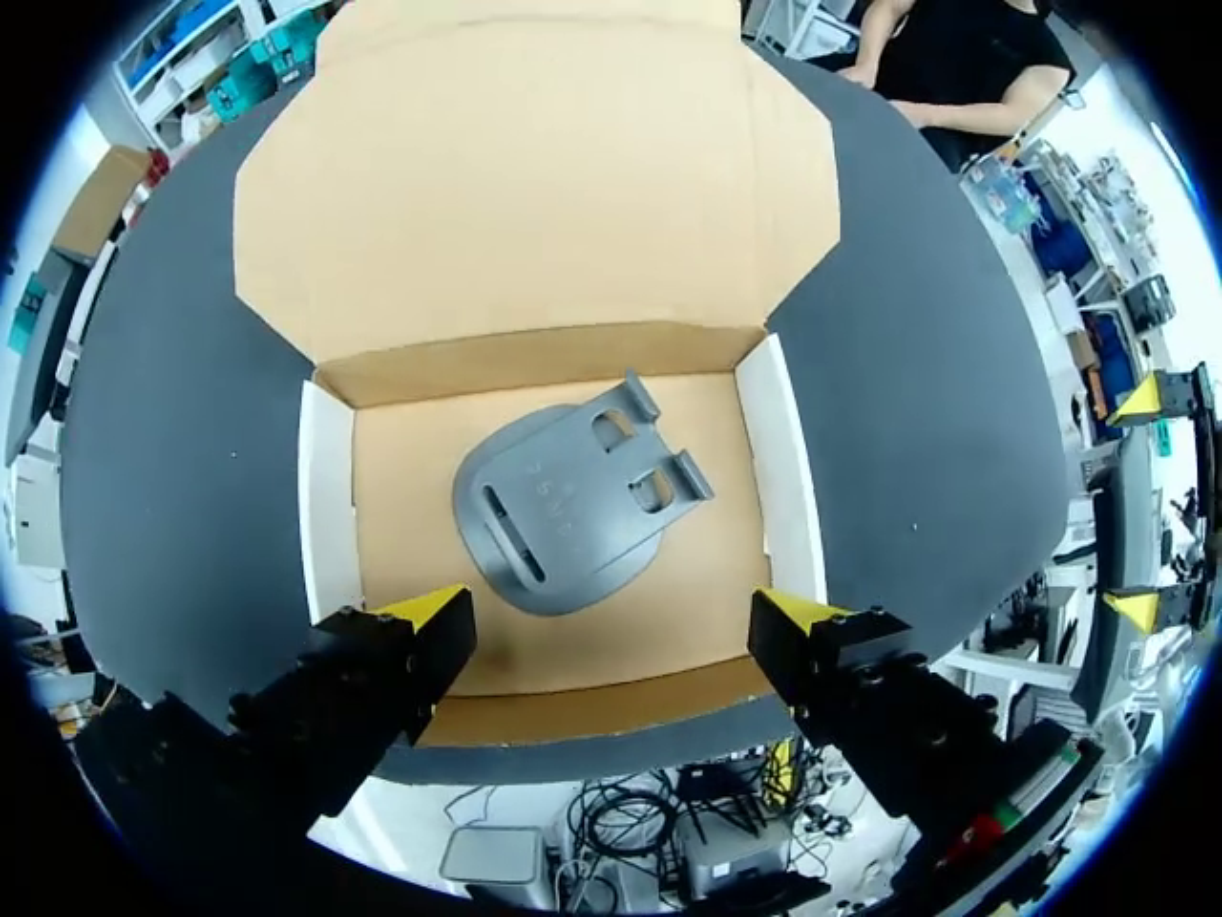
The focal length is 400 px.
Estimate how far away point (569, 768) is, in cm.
14.5
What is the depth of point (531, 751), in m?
0.145
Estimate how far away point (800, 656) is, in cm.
7.2
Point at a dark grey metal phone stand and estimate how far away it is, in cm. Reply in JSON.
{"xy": [566, 497], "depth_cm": 14.9}
